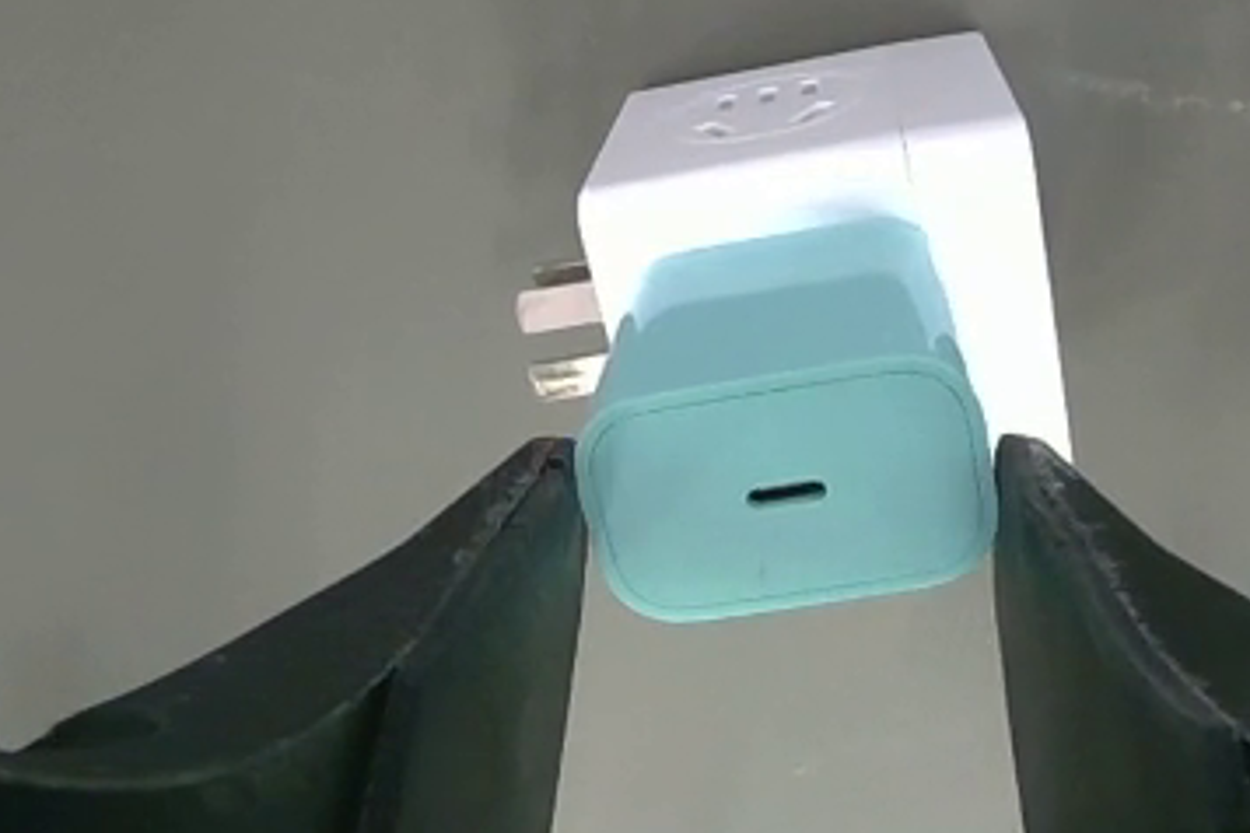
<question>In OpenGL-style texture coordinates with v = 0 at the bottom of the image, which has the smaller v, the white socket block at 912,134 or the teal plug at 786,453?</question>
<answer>the teal plug</answer>
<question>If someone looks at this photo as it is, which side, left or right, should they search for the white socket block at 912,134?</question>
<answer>right</answer>
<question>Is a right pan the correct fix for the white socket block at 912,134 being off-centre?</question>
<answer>yes</answer>
